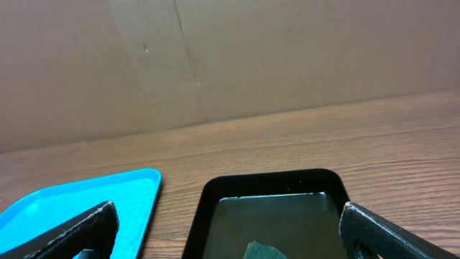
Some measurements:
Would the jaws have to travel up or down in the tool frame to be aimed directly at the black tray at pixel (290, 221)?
Down.
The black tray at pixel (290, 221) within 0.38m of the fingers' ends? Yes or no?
Yes.
